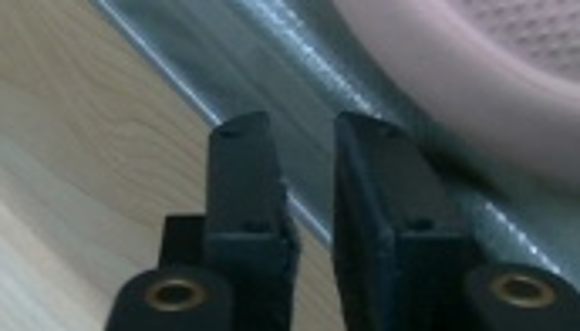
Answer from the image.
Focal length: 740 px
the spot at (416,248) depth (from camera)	7.7 cm
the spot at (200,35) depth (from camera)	32.0 cm
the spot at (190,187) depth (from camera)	31.3 cm
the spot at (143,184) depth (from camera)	31.4 cm
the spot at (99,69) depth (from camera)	32.4 cm
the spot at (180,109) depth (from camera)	32.0 cm
